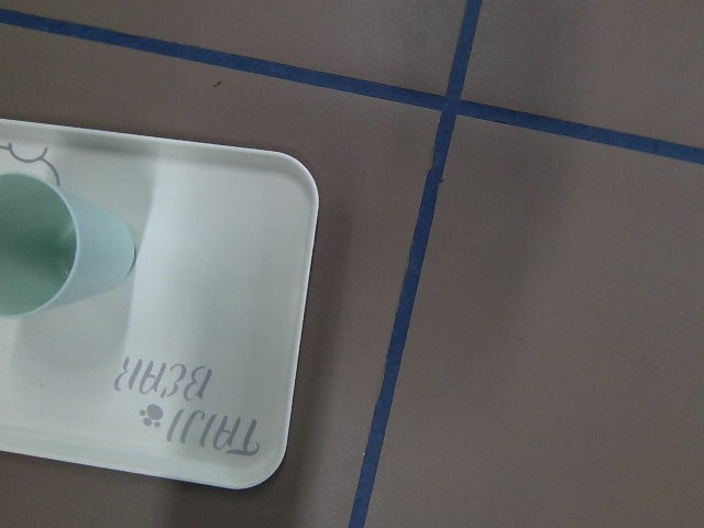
Input: How long would a straight line from the tray seen at (221, 331) to the spot at pixel (85, 441) be? If it isn't there, say "skip".
Output: 12.1 cm
Input: If you measured straight from the spot at pixel (579, 468) to the spot at pixel (550, 92) with a ruler, what would you get?
Output: They're about 24.9 cm apart.
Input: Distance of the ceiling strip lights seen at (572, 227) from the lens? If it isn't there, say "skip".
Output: skip
